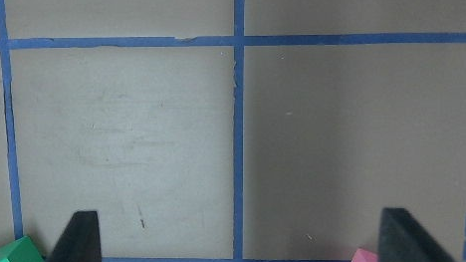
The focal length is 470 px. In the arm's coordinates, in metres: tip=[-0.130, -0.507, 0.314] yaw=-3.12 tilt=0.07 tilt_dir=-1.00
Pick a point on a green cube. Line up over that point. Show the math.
Green cube: pixel (19, 254)
Where the gripper would land: (235, 97)
Gap right in the image ≈ -0.229 m
Gap up in the image ≈ -0.160 m
Image right, in the arm's axes = (cos(yaw), sin(yaw)) = (cos(-3.12), sin(-3.12)) = (-1.000, -0.022)
Image up, in the arm's axes = (-sin(yaw), cos(yaw)) = (0.022, -1.000)
Move = gap right × image right + gap up × image up = -0.229 × (-1.000, -0.022) + (-0.160) × (0.022, -1.000) = (0.225, 0.165) m
New position = tip + move = (-0.130, -0.507) + (0.225, 0.165) = (0.095, -0.342) m
Distance to move = √(0.225² + 0.165²) = 0.279 m
Lined up before moving (within 0.02 m)? 0.279 ≥ 0.02, so no
